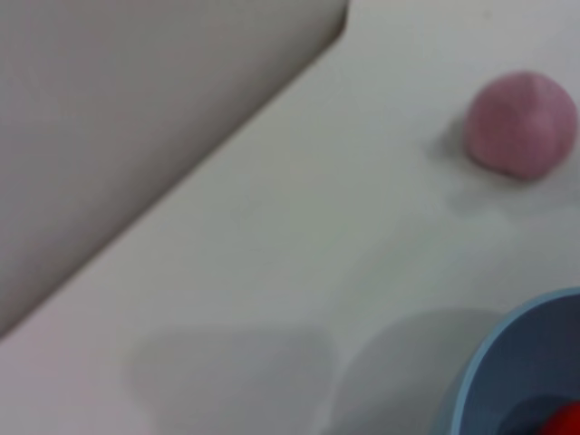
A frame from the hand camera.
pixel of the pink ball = (521, 123)
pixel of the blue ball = no blue ball visible
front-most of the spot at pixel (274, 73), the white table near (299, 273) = white table near (299, 273)
